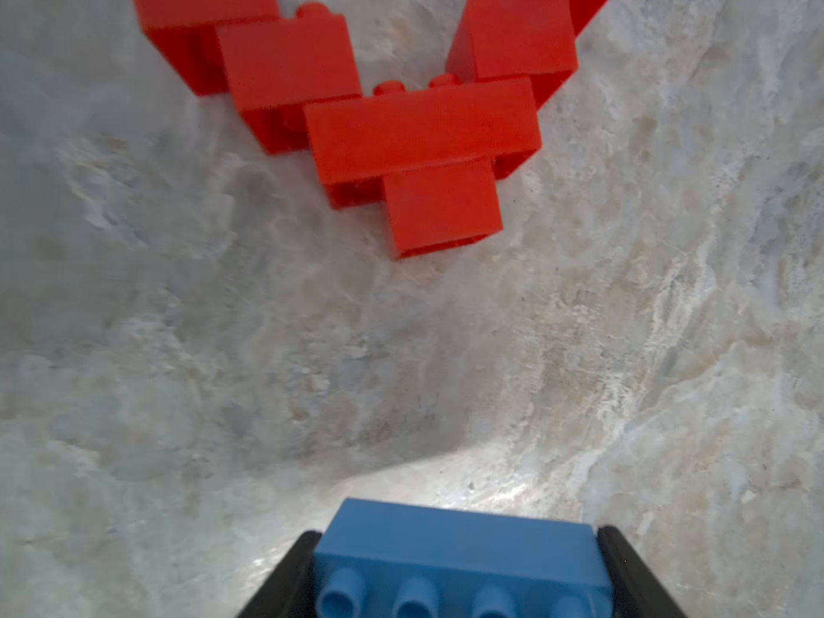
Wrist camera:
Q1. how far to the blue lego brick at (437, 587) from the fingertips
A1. The fingertips are 0.012 m from the blue lego brick at (437, 587).

